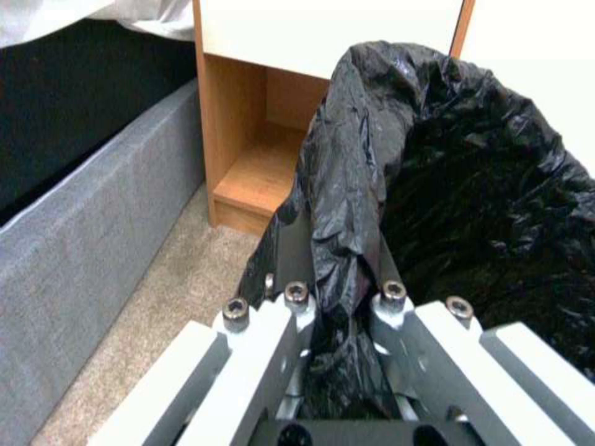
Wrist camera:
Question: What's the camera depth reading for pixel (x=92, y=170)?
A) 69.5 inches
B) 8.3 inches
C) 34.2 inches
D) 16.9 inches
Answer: D) 16.9 inches

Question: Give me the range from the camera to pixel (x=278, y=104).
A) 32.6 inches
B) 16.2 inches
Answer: A) 32.6 inches

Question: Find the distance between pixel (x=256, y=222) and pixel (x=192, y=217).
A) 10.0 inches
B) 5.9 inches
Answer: B) 5.9 inches

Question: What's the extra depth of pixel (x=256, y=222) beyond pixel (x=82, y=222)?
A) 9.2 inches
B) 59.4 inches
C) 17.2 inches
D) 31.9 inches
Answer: A) 9.2 inches

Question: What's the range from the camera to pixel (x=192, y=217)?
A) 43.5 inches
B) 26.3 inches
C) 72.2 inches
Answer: B) 26.3 inches

